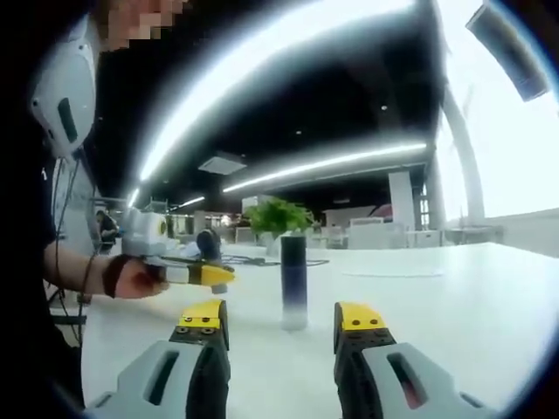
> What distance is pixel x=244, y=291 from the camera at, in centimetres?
37.2
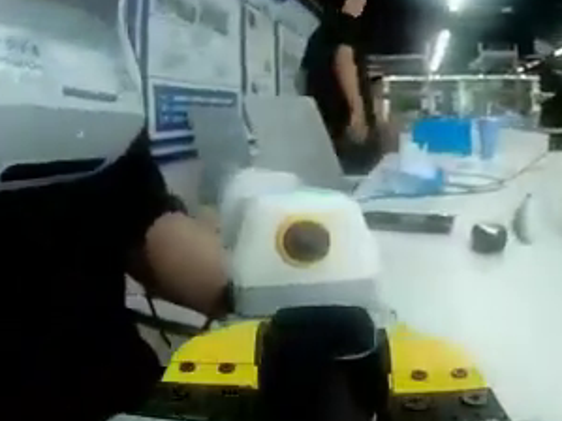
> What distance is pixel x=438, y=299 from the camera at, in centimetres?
37.1
